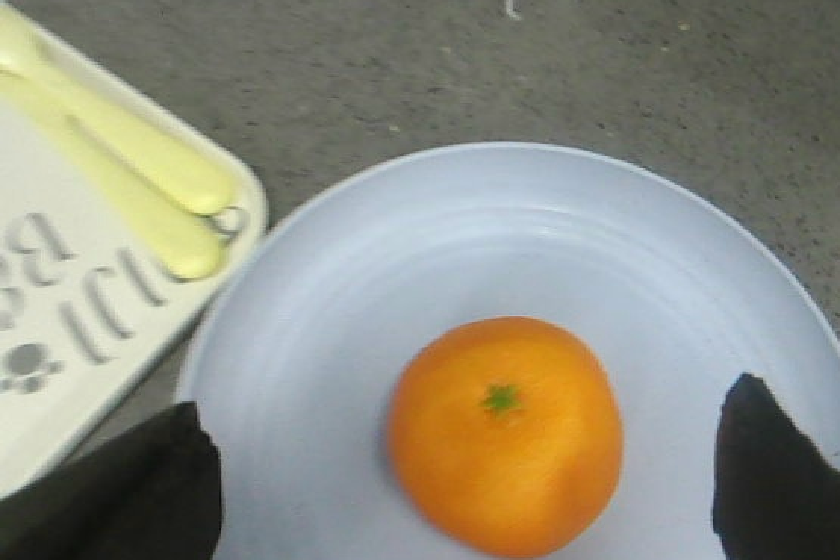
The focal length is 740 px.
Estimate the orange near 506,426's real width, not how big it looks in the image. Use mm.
It's about 65 mm across.
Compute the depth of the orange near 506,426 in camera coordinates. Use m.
The orange near 506,426 sits about 0.20 m away.
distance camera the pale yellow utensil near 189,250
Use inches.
That's 11 in.
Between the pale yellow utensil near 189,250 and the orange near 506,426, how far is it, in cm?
It's about 15 cm.
